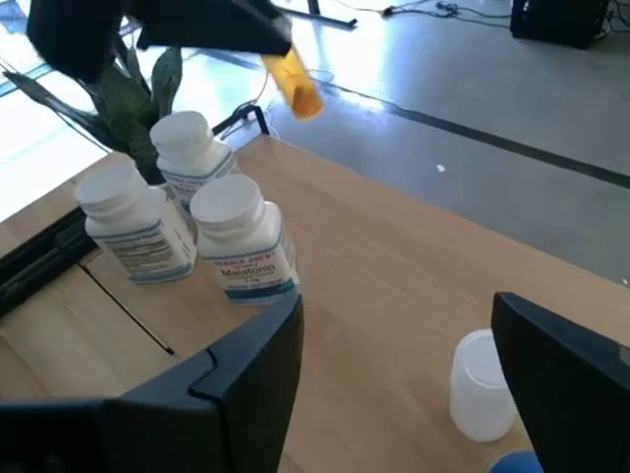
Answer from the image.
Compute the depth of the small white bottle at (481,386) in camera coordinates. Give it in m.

The depth is 0.166m.

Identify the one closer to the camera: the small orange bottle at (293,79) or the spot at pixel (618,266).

Closer: the small orange bottle at (293,79)

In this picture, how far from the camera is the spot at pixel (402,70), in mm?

Around 2374mm.

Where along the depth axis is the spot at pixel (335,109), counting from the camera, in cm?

Estimated at 223.4cm.

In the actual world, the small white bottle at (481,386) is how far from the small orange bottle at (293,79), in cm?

It's about 21.3cm.

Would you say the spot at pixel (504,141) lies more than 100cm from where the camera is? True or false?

True.

